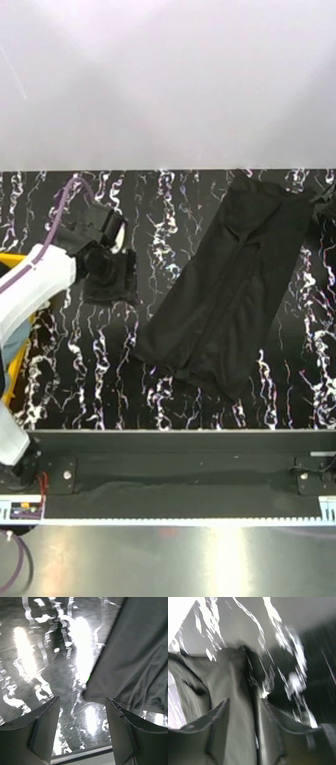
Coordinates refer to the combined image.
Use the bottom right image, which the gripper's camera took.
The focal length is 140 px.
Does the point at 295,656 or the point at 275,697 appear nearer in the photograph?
the point at 295,656

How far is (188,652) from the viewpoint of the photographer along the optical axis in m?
0.23

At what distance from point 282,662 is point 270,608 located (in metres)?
0.05

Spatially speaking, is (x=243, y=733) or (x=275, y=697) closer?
(x=275, y=697)

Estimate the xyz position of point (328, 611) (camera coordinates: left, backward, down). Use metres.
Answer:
(-0.049, -0.089, -0.044)

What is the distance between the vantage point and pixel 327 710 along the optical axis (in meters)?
0.11

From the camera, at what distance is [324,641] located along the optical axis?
96 mm

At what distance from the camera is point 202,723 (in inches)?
3.05

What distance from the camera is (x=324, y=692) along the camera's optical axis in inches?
4.17

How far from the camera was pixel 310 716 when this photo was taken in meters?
0.12

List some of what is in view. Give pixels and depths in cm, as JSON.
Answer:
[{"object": "cloth", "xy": [238, 684], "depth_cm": 15.6}]

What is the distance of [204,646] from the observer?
19.5 cm

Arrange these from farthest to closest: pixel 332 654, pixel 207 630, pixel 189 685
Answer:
pixel 189 685
pixel 207 630
pixel 332 654

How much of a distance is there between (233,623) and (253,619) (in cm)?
2.7

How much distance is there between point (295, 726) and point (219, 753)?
5.3cm

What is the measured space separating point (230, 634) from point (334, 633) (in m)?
0.10

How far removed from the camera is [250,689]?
6.29 inches

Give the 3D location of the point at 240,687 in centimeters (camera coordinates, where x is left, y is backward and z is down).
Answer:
(1.3, -15.7, 0.8)
